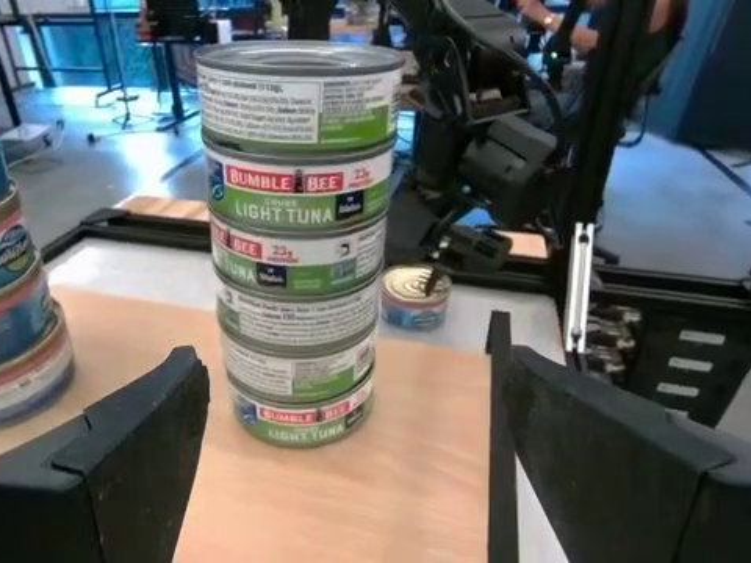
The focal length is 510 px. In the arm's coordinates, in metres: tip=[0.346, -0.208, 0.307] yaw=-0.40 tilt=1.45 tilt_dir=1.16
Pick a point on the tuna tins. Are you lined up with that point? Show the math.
Tuna tins: pixel (298, 252)
Going straight down, the gripper lands: below the picture
Error right in the picture ~ -0.012 m
Error up in the picture ~ 0.105 m
Picture right, in the arm's axes = (cos(yaw), sin(yaw)) = (cos(-0.40), sin(-0.40)) = (0.921, -0.389)
Picture up, in the arm's axes = (-sin(yaw), cos(yaw)) = (0.389, 0.921)
Move = error right * picture right + error up * picture up = -0.012 * (0.921, -0.389) + 0.105 * (0.389, 0.921) = (0.030, 0.101) m
Goal = tip + move = (0.346, -0.208) + (0.030, 0.101) = (0.376, -0.107) m
Length of the move = sqrt(0.030**2 + 0.101**2) = 0.105 m
Lined up (within 0.02 m)? 0.105 >= 0.02, so no
